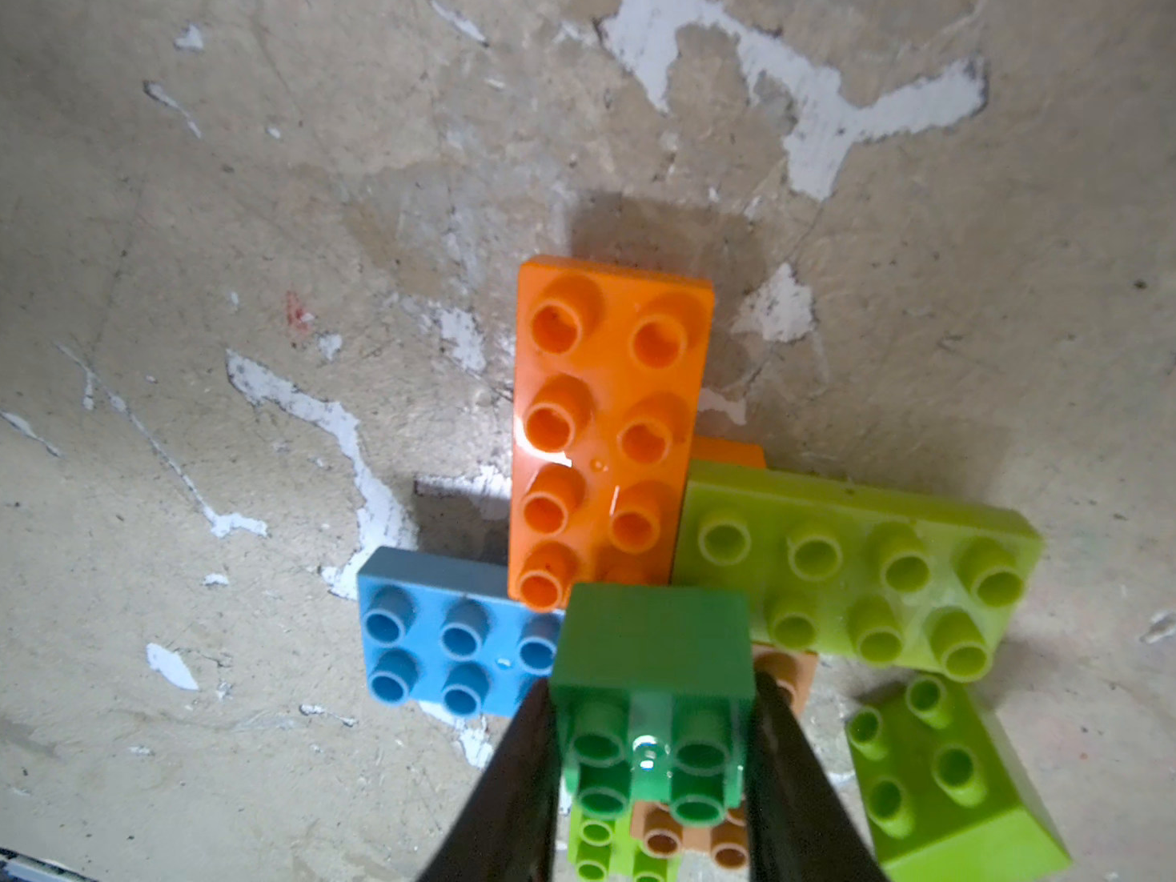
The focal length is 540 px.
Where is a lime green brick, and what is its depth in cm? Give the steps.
Location: (880, 576)
Edge pixels: (678, 541), (1017, 601)
Apparent size = √((1017 − 678)² + (601 − 541)²) = 344 px
Real size ≈ 6.1 cm
Depth = focal length × real size / apparent size = 540 × 6.1 / 344 = 9.6 cm
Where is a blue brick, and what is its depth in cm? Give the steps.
Location: (458, 647)
Edge pixels: (442, 704), (466, 560)
Apparent size = √((466 − 442)² + (704 − 560)²) = 146 px
Real size ≈ 3.0 cm
Depth = focal length × real size / apparent size = 540 × 3.0 / 146 = 11.1 cm
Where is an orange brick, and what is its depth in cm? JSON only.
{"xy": [612, 326], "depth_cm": 8.7}
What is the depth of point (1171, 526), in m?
0.112
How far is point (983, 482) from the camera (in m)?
0.112
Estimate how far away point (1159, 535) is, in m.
0.113
